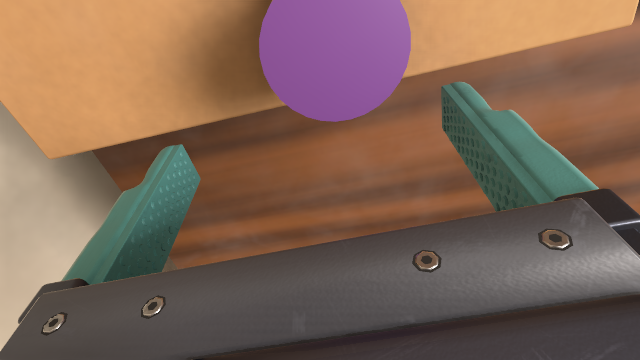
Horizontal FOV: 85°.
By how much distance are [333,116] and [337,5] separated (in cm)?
3.3

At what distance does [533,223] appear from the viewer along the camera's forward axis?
2.37 inches

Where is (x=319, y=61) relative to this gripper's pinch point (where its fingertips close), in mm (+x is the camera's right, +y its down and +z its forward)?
(4, -15, -50)

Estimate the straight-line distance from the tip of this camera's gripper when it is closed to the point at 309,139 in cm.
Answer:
9.9

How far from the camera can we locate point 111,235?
4.22 inches

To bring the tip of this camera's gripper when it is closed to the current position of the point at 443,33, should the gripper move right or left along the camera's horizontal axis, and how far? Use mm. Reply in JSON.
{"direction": "right", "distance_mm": 56}

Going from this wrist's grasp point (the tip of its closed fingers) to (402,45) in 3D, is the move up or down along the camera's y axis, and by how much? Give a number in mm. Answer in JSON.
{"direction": "up", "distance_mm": 20}

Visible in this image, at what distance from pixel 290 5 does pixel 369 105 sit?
0.038 m

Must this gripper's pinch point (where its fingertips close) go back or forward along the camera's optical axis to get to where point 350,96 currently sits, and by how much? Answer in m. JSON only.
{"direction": "back", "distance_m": 0.043}

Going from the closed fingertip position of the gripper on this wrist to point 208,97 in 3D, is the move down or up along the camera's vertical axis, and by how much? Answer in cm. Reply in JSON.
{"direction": "up", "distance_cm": 1.9}

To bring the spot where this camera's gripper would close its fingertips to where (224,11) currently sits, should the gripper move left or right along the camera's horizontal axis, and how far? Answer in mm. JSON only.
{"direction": "left", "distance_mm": 35}

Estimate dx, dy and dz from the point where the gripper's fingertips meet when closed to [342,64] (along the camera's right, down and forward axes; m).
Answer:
(0.010, -0.014, -0.050)

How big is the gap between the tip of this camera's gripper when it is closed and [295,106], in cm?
4.1

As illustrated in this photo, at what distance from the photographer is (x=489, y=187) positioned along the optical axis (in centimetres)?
10.9

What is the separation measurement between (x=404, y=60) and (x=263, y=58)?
0.042 meters

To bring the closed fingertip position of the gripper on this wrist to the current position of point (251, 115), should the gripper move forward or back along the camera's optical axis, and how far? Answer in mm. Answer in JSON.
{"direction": "forward", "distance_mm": 86}

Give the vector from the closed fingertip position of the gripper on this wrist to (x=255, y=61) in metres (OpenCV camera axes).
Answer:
(-0.024, -0.032, 0.000)

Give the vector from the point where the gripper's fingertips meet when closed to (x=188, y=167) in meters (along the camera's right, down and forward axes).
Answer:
(-0.054, 0.014, 0.002)

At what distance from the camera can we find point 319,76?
10.4cm

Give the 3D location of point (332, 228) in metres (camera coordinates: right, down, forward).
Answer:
(0.011, 0.042, 0.303)
